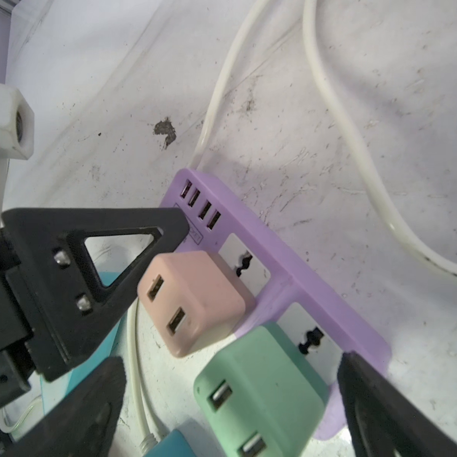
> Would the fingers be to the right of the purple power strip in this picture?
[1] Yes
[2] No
[2] No
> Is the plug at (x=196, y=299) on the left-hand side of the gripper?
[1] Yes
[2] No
[1] Yes
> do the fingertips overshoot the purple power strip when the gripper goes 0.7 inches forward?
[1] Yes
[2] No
[2] No
